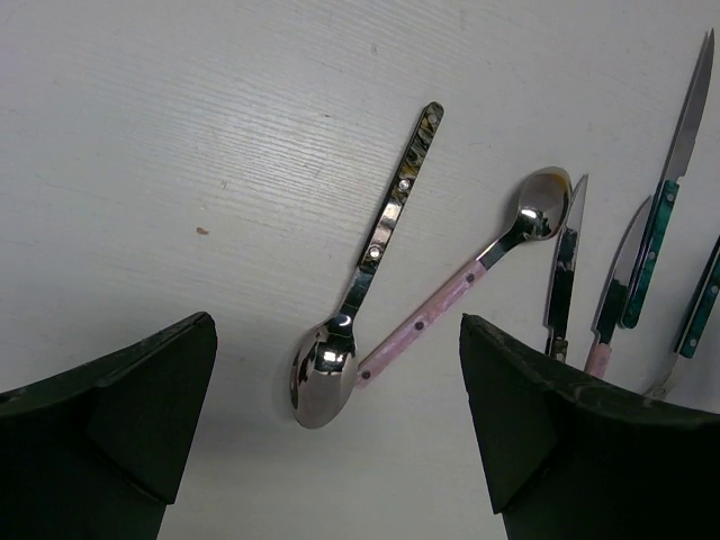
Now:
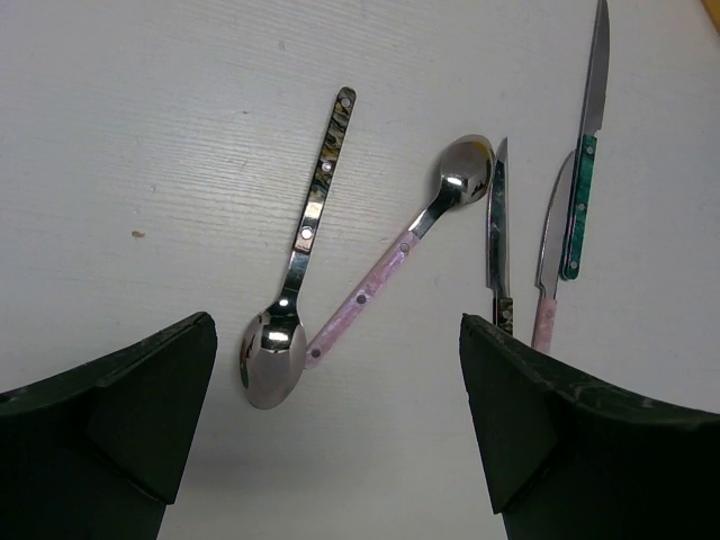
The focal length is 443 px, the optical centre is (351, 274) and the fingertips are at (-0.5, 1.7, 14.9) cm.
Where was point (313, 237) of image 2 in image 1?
[380, 257]
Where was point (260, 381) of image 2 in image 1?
[309, 401]
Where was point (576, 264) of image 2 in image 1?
[636, 314]
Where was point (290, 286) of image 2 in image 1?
[351, 303]
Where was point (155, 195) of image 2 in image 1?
[225, 192]
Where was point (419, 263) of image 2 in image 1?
[481, 295]
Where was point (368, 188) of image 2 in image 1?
[441, 210]
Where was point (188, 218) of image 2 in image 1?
[255, 220]
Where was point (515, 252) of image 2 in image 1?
[578, 293]
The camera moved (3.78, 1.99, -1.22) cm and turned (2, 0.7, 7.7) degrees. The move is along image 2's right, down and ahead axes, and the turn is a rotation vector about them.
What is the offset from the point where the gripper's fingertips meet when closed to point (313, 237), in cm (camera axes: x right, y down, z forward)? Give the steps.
In image 1: (380, 257)
Lens distortion: small
With the camera's turn undone = (380, 257) rotated by (-2, -0.7, -7.7) degrees = (373, 269)
Disparity in x = 373 - 313 = 60 px
Pixels from centre = 373 - 351 = 22 px
Depth = (focal length * move right - pixels from centre * move ahead) / disparity = (443 * 3.78 - 22 * (-1.22)) / 60 = (1674.54 - (-26.84)) / 60 = 1701.38 / 60 = 28.4 cm
Right of the camera = (x - centre x) * depth / focal length = (313 - 351) * 28.4 / 443 = -2.4 cm
Down from the camera = (y - centre y) * depth / focal length = (237 - 274) * 28.4 / 443 = -2.4 cm
Offset = (right, down, depth) - fingertips = (-2.4, -2.4, 28.4) - (-0.5, 1.7, 14.9) = (-1.9, -4.1, 13.5) cm
Between the fingers? no
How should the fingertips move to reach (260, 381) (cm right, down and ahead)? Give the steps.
In image 1: (309, 401)
Lens distortion: small
With the camera's turn undone = (309, 401) rotated by (-2, -0.7, -7.7) degrees = (322, 423)
Disparity in x = 322 - 260 = 62 px
Pixels from centre = 322 - 351 = -29 px
Depth = (focal length * move right - pixels from centre * move ahead) / disparity = (443 * 3.78 - (-29) * (-1.22)) / 62 = (1674.54 - 35.38) / 62 = 1639.16 / 62 = 26.4 cm
Right of the camera = (x - centre x) * depth / focal length = (260 - 351) * 26.4 / 443 = -5.4 cm
Down from the camera = (y - centre y) * depth / focal length = (381 - 274) * 26.4 / 443 = 6.4 cm
Offset = (right, down, depth) - fingertips = (-5.4, 6.4, 26.4) - (-0.5, 1.7, 14.9) = (-4.9, 4.7, 11.5) cm
Between the fingers? no
